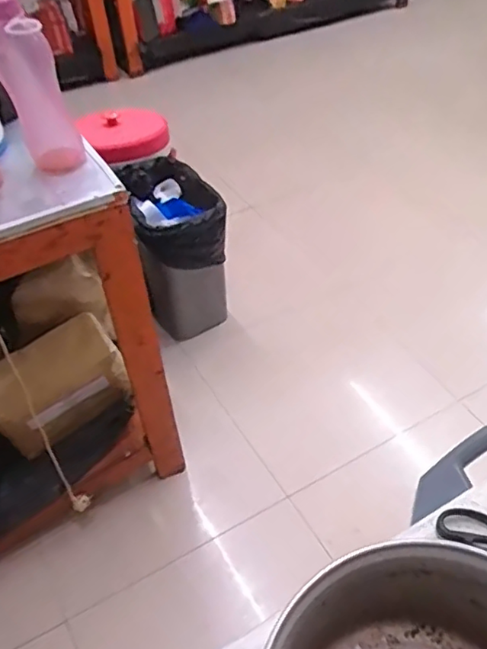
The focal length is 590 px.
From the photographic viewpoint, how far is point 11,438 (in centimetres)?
139.5

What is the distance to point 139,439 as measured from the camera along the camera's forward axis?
4.720 feet

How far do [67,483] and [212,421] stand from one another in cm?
45.6

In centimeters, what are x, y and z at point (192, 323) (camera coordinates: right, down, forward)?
(-16.0, 0.0, 187.5)

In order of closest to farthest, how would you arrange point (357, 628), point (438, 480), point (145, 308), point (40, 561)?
point (357, 628), point (438, 480), point (145, 308), point (40, 561)

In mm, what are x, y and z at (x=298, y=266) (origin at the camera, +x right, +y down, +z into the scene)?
(224, -232, 2416)

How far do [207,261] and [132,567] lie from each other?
33.30 inches

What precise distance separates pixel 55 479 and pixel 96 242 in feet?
2.125

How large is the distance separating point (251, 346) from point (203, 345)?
17.3cm

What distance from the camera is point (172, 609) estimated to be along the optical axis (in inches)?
52.20

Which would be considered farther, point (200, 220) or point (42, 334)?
point (200, 220)

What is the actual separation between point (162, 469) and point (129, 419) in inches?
6.60

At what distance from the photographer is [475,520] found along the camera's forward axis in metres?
0.555

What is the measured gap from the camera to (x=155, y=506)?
1483 millimetres

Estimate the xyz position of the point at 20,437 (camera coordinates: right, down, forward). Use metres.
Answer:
(-0.525, 0.267, 1.398)

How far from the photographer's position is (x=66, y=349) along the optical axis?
1.460 metres

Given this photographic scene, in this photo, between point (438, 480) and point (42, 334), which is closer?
point (438, 480)

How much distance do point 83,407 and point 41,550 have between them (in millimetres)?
352

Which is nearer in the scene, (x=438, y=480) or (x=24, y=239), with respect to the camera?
(x=438, y=480)

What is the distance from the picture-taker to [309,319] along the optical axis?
2.204 m

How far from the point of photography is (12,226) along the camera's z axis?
3.033 ft

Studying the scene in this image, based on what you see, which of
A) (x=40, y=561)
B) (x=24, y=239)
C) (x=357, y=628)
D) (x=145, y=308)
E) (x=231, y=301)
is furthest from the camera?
(x=231, y=301)

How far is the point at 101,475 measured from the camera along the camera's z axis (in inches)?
55.55
